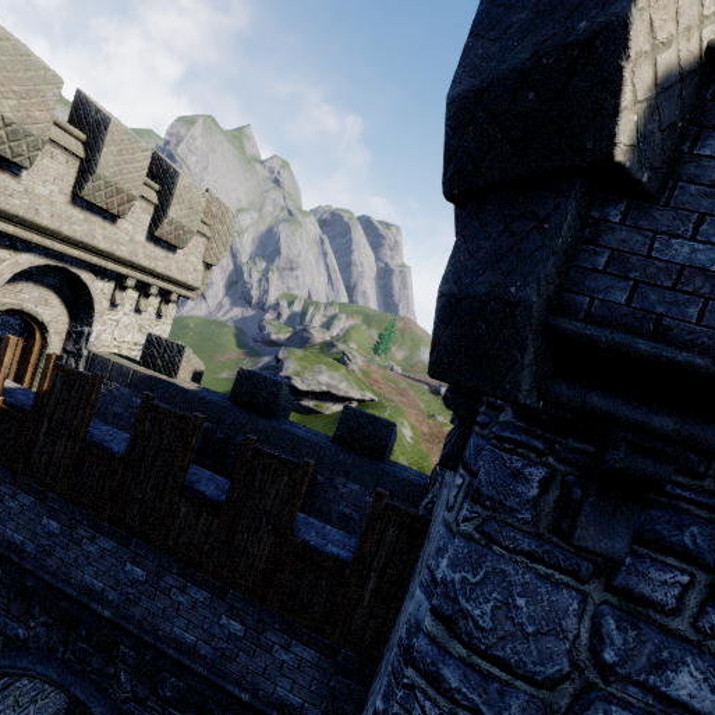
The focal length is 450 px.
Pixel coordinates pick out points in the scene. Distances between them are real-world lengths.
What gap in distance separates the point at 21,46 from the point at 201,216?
6679 mm

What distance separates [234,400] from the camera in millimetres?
11430

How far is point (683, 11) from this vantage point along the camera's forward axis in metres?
2.56

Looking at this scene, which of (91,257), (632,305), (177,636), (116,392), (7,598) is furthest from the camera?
(116,392)

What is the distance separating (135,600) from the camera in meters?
6.93

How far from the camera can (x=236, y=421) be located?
10.7 metres

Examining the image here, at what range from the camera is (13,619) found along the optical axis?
8000 mm

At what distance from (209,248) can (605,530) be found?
1438 cm

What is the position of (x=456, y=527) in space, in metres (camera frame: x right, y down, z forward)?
(0.76, 1.34, 3.47)

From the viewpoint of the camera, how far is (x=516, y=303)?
2.85m

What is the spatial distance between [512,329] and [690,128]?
58.7 inches

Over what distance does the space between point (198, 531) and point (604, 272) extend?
624cm

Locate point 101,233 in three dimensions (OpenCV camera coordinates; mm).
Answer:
(-6308, -3019, 10718)

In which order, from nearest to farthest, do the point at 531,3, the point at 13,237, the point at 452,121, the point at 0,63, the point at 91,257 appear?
1. the point at 531,3
2. the point at 452,121
3. the point at 0,63
4. the point at 13,237
5. the point at 91,257

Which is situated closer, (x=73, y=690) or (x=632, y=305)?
(x=632, y=305)

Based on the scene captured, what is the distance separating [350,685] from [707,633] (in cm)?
476

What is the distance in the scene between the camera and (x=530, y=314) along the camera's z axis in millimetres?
2765

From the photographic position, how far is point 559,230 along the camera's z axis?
275 cm

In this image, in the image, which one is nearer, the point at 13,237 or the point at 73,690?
the point at 73,690

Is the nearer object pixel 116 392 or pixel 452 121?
pixel 452 121

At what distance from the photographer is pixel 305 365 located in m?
55.0

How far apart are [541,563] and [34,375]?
12.9 meters

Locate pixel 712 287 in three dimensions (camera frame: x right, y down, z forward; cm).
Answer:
(200, -38, 268)
